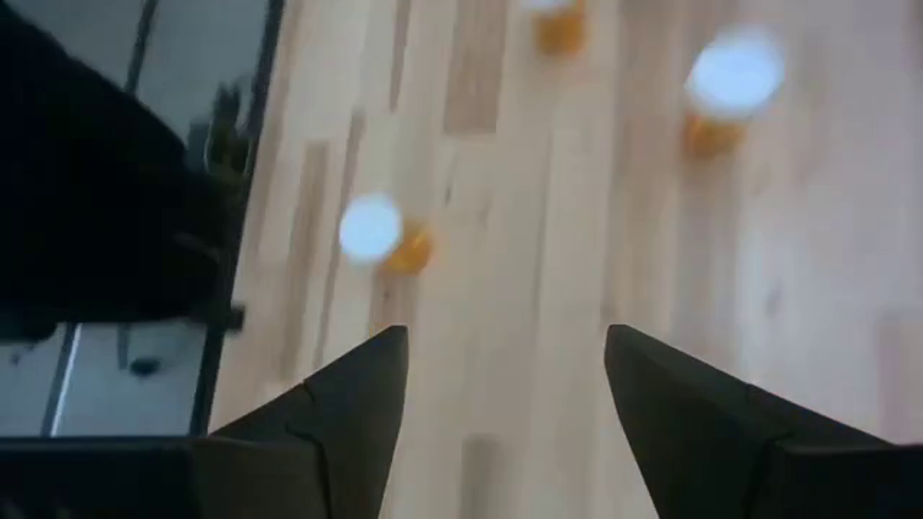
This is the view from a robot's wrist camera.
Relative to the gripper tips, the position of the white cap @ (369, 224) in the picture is higher.
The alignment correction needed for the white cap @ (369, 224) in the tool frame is 7.1 cm left and 2.7 cm down.
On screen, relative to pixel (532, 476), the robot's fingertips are higher.
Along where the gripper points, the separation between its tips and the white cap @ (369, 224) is 19.6 cm.
